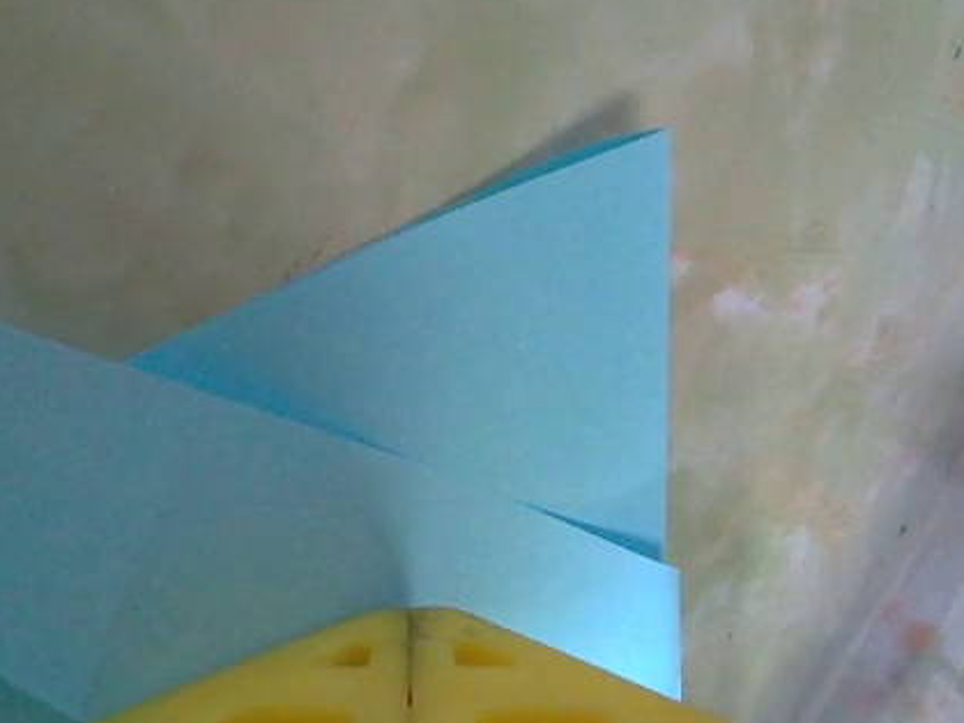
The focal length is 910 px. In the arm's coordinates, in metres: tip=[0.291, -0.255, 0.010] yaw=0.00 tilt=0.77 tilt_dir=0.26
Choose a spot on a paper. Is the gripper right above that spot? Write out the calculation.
Paper: at (355, 452)
Spot straight below the gripper: (410, 597)
Error right in the image ~ -0.010 m
Error up in the image ~ 0.022 m
Image right, in the arm's axes = (cos(yaw), sin(yaw)) = (cos(0.00), sin(0.00)) = (1.000, 0.000)
Image up, in the arm's axes = (-sin(yaw), cos(yaw)) = (0.000, 1.000)
Move = error right * image right + error up * image up = -0.010 * (1.000, 0.000) + 0.022 * (0.000, 1.000) = (-0.010, 0.022) m
New position = tip + move = (0.291, -0.255) + (-0.010, 0.022) = (0.281, -0.233) m
Distance to move = sqrt((-0.010)**2 + 0.022**2) = 0.024 m
Lined up (within 0.02 m)? 0.024 >= 0.02, so no
